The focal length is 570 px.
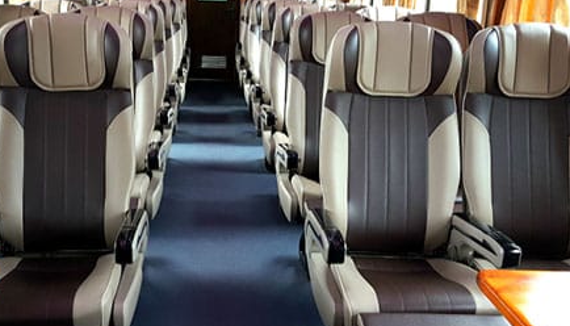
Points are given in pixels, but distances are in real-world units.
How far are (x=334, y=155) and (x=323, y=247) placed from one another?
39 centimetres

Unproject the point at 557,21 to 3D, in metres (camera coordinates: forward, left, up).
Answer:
(3.25, -1.48, 0.78)

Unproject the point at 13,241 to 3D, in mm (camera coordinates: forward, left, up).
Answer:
(2157, 1046, -303)

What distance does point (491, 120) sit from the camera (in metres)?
2.37

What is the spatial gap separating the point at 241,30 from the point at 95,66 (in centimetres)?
642

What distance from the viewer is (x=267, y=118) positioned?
405 centimetres

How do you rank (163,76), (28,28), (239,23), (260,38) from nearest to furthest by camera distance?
1. (28,28)
2. (163,76)
3. (260,38)
4. (239,23)

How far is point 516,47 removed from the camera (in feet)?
7.63

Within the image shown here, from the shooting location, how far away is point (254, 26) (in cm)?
634

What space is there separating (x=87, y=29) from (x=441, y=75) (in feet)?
4.59

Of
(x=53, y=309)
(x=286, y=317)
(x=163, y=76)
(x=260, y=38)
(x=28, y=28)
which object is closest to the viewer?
(x=53, y=309)

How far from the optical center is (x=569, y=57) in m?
2.35

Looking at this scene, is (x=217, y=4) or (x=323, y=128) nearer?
(x=323, y=128)

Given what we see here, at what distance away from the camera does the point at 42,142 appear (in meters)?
2.16

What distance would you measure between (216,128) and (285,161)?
3.26 meters

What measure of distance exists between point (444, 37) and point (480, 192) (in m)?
0.63

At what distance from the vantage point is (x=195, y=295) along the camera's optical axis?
2.93 meters

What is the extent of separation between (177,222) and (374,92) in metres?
1.97

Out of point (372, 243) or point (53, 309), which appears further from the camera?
point (372, 243)

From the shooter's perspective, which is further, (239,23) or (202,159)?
(239,23)

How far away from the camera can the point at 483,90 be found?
2.37 metres

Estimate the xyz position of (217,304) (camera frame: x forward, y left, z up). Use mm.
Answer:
(2864, 337, -693)

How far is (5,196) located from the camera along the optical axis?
2.13 metres
